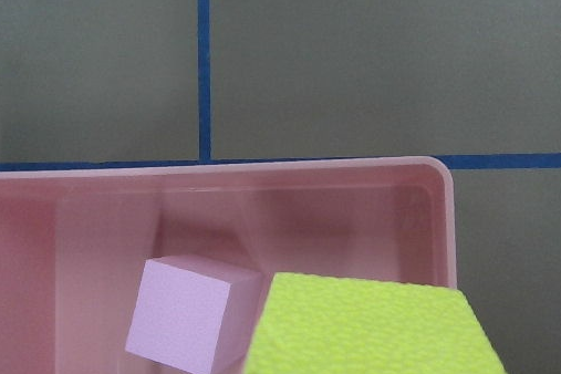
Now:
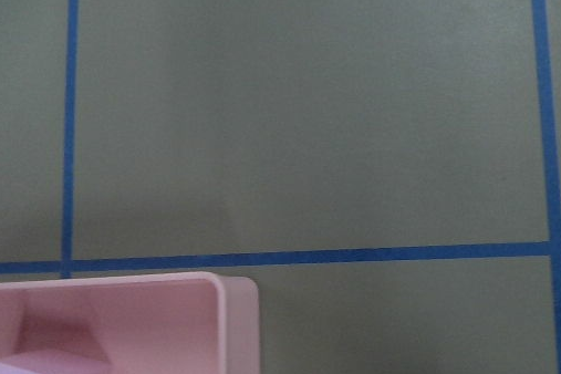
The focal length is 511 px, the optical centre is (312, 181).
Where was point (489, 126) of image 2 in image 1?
out of view
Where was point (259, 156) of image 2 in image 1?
[507, 45]
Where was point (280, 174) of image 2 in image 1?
[535, 63]
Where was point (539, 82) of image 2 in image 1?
out of view
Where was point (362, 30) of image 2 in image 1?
out of view
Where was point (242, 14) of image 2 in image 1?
out of view
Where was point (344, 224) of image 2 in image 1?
out of view
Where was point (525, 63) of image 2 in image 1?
out of view
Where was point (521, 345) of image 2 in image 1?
out of view
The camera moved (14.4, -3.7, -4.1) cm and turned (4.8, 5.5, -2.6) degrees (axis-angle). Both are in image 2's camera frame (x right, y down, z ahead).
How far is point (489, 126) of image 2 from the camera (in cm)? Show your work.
In image 1: out of view, so can't triangulate
Depth by eye ≈ 38.1 cm
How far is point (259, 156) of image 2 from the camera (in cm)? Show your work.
In image 1: (507, 45)
Lens distortion: small
Without the rotation = (507, 45) rotated by (-4.8, -5.5, 2.6) degrees = (454, 101)
Parallax in x = 454 - 259 = 195 px
Pixels from centre = 454 - 312 = 142 px
Depth = (focal length * move right - pixels from centre * move ahead) / parallax = (511 * 14.4 - 142 * (-4.1)) / 195 = (7358.4 - (-582.2)) / 195 = 7940.6 / 195 = 40.7 cm
